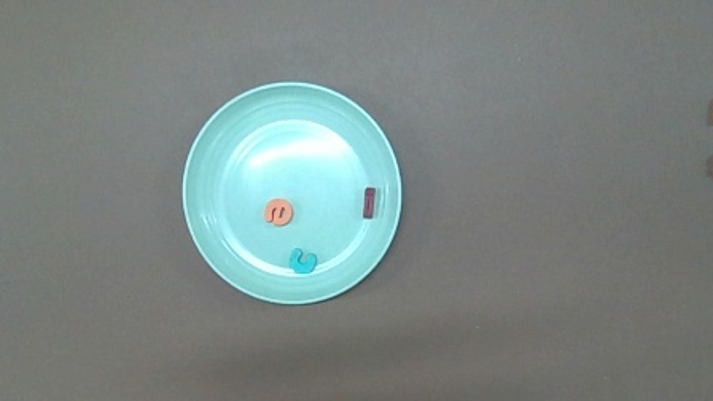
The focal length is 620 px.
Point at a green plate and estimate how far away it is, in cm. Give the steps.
Location: (296, 144)
Edge pixels: (292, 83), (292, 303)
Size in pixels = 303 - 83 = 220 px
Physical size: about 19.7 cm
Depth = focal length * physical size / size in pixels = 620 * 19.7 / 220 = 55.5 cm
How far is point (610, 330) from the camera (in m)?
0.586
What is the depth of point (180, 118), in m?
0.570
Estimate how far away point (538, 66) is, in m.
0.554
